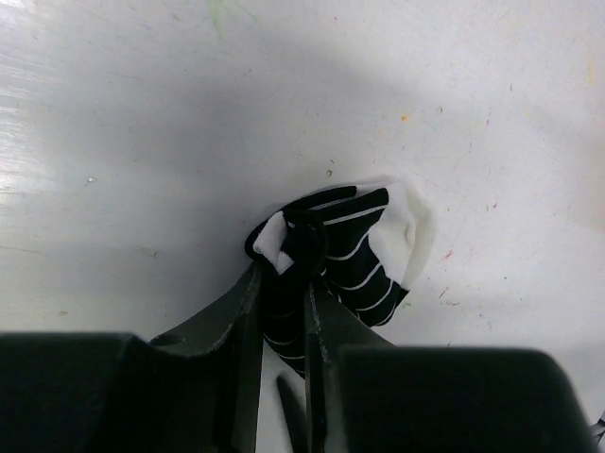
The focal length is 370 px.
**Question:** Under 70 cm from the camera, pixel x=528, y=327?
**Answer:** Yes

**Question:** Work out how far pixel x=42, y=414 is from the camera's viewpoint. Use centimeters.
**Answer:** Around 3.0 cm

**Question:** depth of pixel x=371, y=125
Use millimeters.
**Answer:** Around 157 mm

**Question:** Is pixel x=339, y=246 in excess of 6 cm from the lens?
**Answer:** Yes

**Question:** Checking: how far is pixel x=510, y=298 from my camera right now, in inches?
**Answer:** Around 10.8 in

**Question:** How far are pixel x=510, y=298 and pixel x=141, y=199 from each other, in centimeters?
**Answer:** Around 26.6 cm

